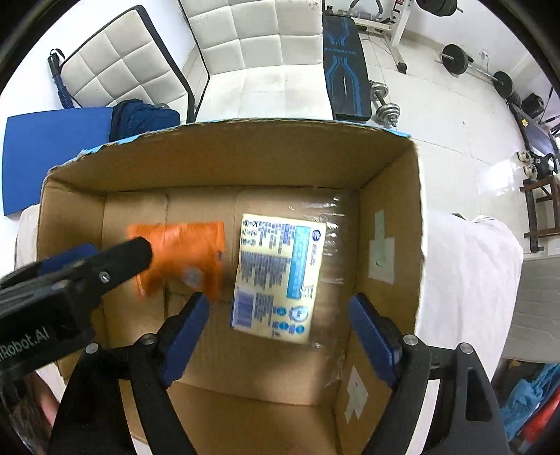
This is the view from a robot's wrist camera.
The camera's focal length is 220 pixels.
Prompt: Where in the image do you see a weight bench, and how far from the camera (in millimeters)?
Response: (345, 70), 715 millimetres

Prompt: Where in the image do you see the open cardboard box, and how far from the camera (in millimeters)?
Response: (392, 217), 136 millimetres

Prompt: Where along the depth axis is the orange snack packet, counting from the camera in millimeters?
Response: 197 millimetres.

